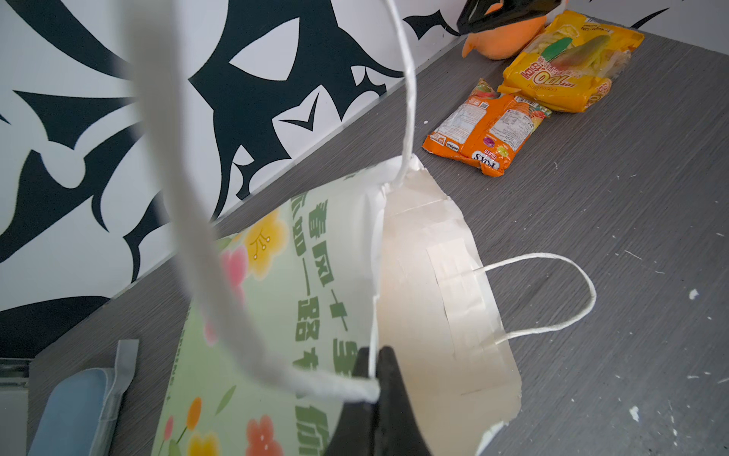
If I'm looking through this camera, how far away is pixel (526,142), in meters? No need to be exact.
approximately 0.39 m
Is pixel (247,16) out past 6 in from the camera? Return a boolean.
true
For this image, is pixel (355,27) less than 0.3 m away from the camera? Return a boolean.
false
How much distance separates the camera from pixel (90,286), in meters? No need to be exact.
approximately 0.41 m
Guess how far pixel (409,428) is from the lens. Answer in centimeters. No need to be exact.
approximately 6 cm
